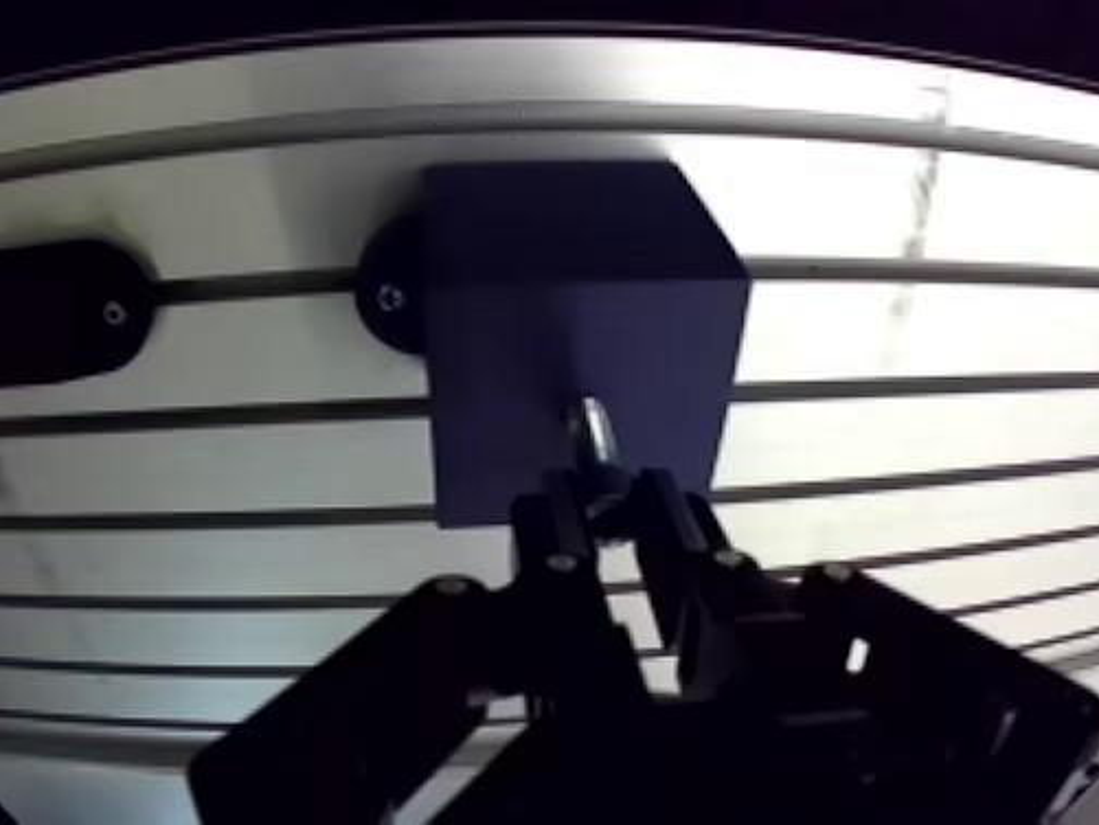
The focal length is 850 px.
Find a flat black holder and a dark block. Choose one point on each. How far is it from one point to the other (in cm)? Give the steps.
Flat black holder: pixel (16, 310), depth ≈ 24.3 cm
Dark block: pixel (575, 264), depth ≈ 18.9 cm
Gap in the image plane ≈ 16.8 cm
Depth gap = 24.3 − 18.9 = 5.4 cm
Distance = √(gap in the image plane² + depth gap²) = √(16.8² + 5.4²) = 17.6 cm
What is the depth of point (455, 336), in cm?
18.8
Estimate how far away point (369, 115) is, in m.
0.230
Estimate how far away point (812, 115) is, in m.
0.231
